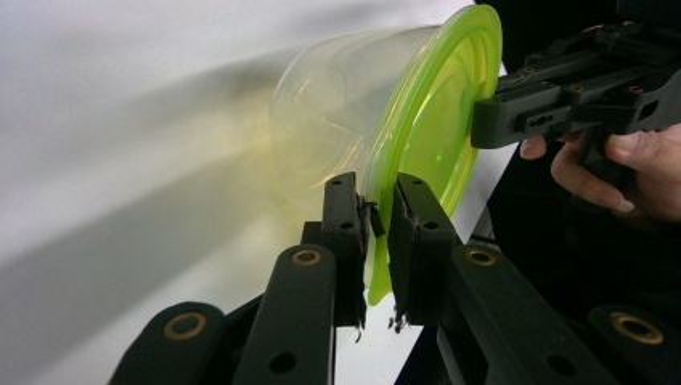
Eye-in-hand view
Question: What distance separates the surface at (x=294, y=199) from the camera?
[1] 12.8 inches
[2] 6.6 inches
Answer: [2] 6.6 inches

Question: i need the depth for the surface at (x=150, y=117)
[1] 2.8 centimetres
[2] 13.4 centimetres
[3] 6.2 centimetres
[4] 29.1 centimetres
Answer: [2] 13.4 centimetres

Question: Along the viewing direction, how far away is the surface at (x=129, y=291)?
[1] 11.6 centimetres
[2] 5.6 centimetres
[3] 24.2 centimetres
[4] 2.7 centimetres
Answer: [1] 11.6 centimetres

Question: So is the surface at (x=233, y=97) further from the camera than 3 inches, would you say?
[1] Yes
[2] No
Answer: [1] Yes

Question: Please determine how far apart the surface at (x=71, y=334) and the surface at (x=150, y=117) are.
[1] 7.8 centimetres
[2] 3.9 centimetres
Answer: [1] 7.8 centimetres

